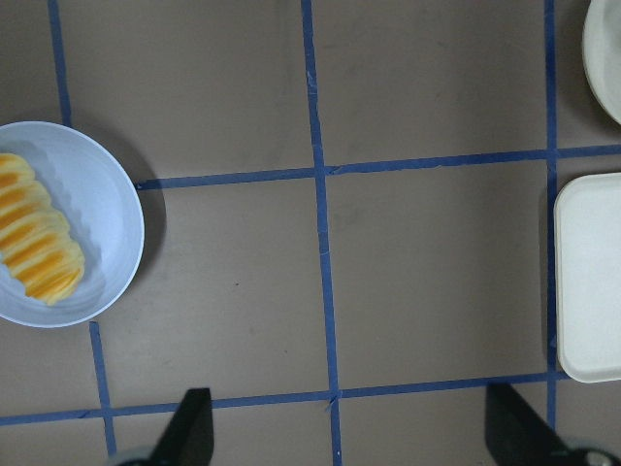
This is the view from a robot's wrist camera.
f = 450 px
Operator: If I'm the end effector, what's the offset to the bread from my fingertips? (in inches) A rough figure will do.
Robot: Your fingertips get to the bread if you move the hand 10 inches left, 0 inches up and 10 inches forward.
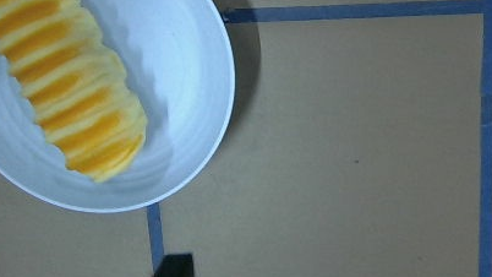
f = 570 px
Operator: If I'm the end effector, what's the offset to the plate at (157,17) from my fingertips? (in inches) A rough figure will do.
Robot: Your fingertips get to the plate if you move the hand 5 inches left, 2 inches up and 9 inches forward.
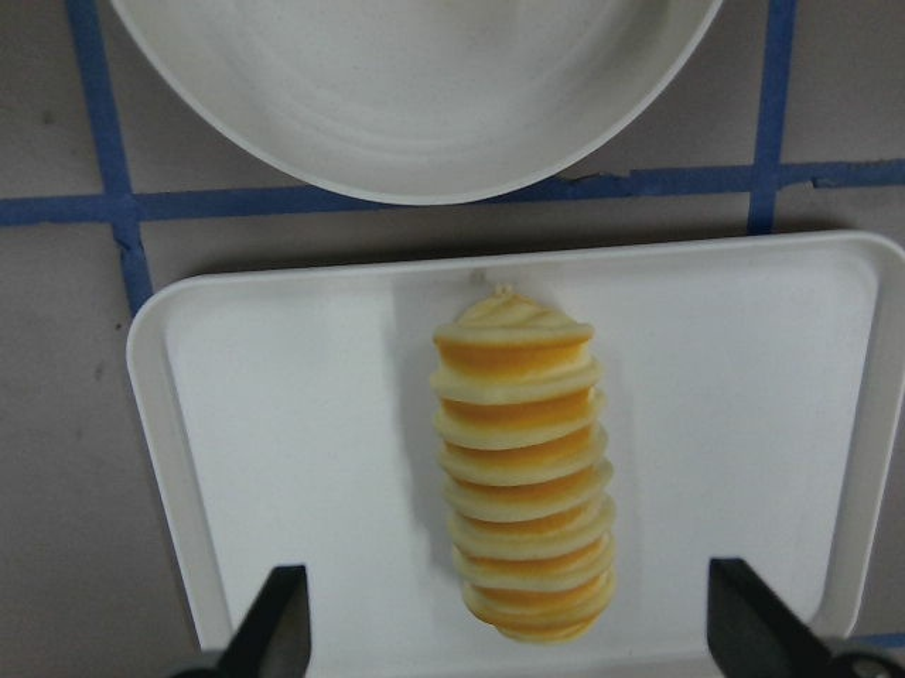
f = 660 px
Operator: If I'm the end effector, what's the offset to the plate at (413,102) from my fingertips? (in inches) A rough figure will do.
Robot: Your fingertips get to the plate at (413,102) if you move the hand 1 inch left, 5 inches up and 3 inches forward.
